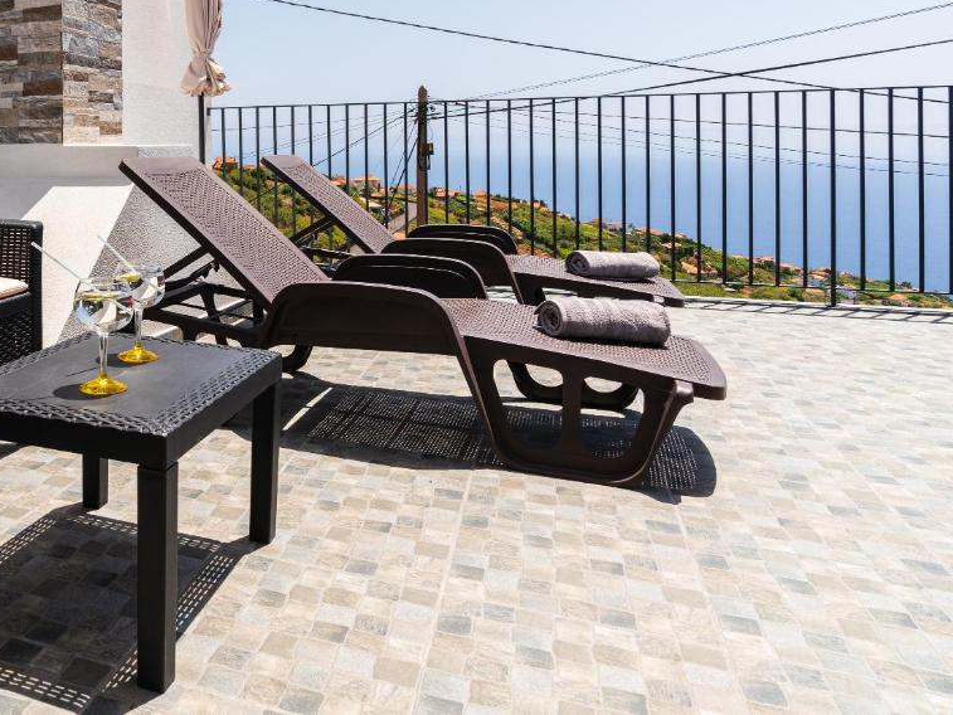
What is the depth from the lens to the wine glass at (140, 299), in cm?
172.3
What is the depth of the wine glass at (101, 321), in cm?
162.7
